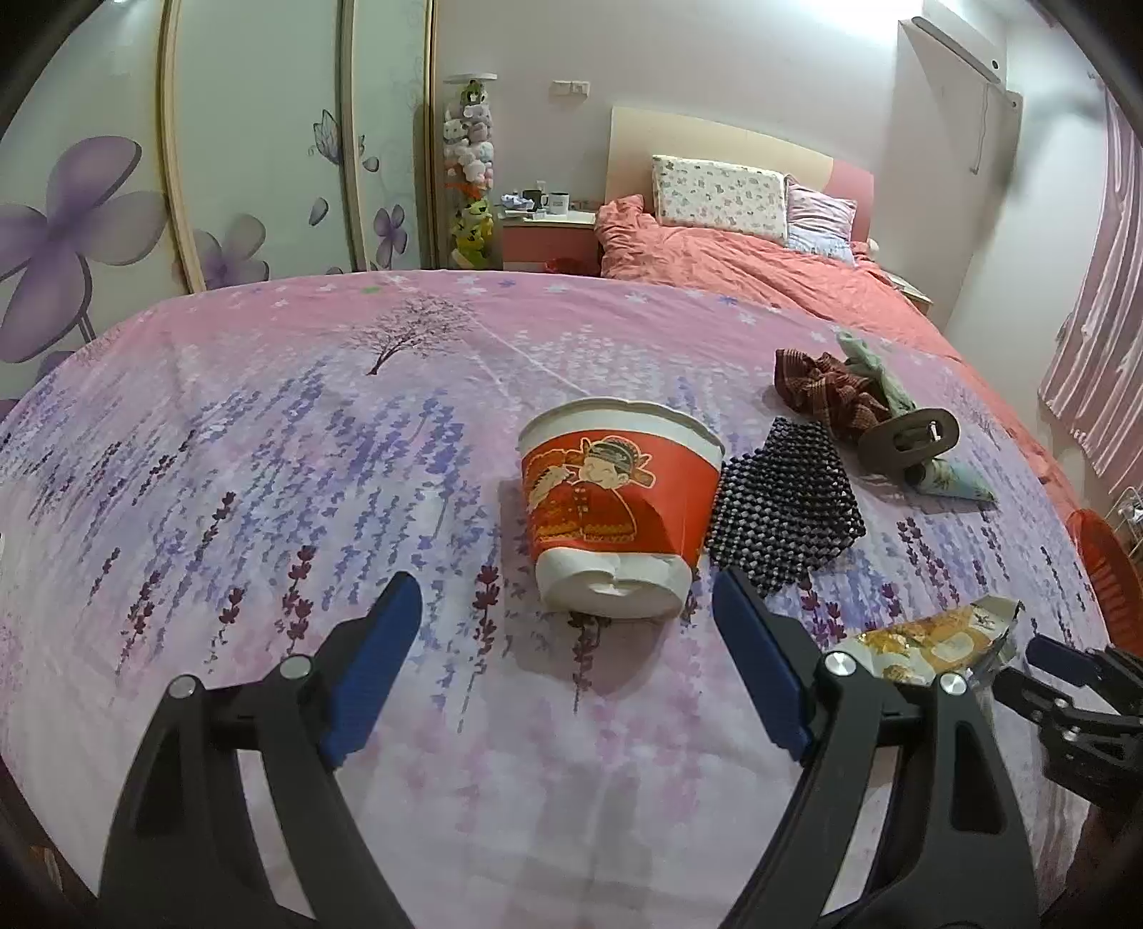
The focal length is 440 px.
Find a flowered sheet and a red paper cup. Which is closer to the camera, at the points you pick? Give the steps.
Flowered sheet: pixel (251, 444), depth ≈ 22.2 cm
Red paper cup: pixel (619, 512), depth ≈ 15.6 cm
Comparison: 15.6 < 22.2
Answer: red paper cup
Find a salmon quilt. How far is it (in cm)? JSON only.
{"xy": [751, 265], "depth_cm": 139.8}
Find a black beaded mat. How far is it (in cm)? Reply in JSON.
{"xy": [786, 501], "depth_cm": 21.0}
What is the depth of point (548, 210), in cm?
184.4
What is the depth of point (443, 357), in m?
0.297
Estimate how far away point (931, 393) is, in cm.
33.4
